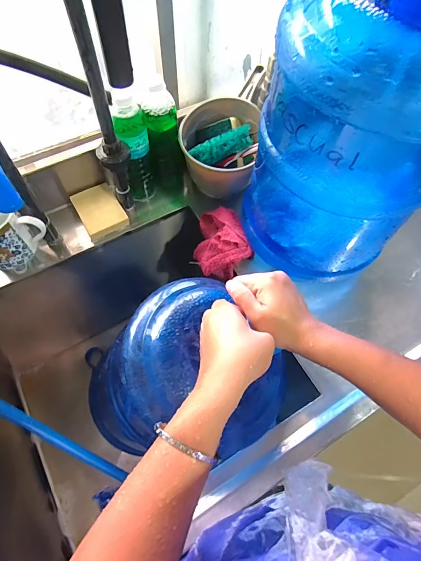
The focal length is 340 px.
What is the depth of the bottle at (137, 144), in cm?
61.0
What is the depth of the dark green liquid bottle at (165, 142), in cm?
62.5
